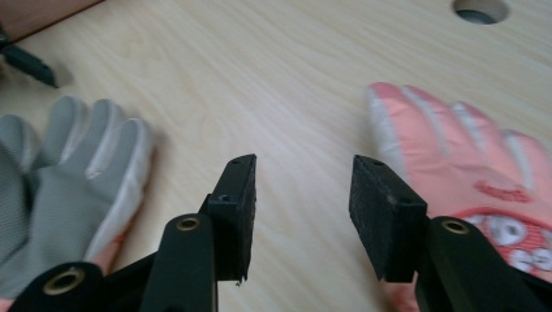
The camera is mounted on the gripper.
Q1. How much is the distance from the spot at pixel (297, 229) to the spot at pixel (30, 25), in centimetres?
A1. ~36.2cm.

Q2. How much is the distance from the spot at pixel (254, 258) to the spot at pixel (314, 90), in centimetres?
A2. ~14.0cm.

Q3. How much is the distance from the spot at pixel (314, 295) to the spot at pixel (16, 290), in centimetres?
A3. ~15.4cm.

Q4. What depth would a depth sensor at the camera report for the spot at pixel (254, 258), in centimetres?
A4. ~17.6cm.

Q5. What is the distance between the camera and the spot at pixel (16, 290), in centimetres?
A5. ~14.2cm.

